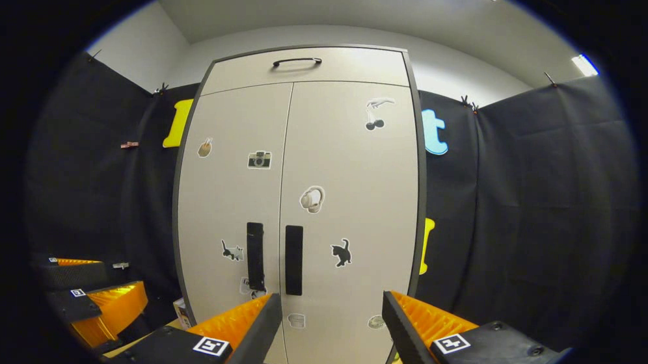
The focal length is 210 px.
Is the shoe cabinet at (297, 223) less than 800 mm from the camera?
Yes.
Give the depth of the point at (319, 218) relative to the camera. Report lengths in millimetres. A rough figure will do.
375
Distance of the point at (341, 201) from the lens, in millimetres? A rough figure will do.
376
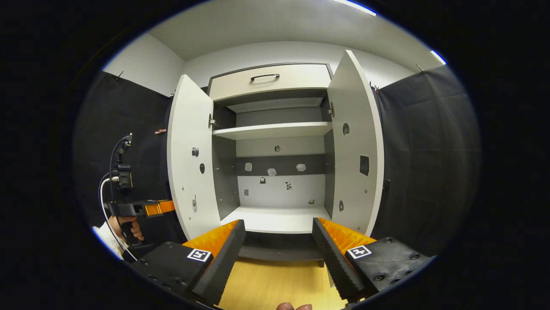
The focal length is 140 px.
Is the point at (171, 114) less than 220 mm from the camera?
No.
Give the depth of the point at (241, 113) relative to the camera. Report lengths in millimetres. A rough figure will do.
815
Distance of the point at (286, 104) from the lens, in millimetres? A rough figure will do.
678
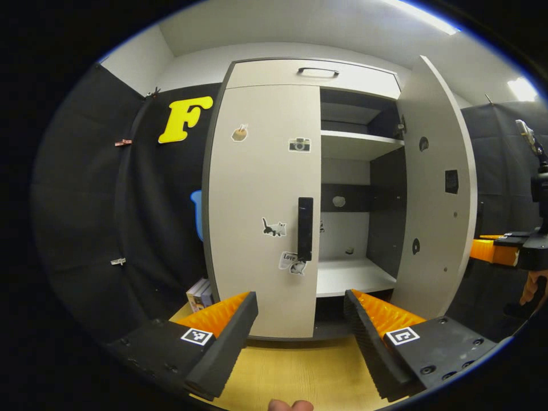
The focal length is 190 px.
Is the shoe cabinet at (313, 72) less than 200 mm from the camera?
No.
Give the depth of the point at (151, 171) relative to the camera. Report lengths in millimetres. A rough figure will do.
813
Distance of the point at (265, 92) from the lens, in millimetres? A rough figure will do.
399
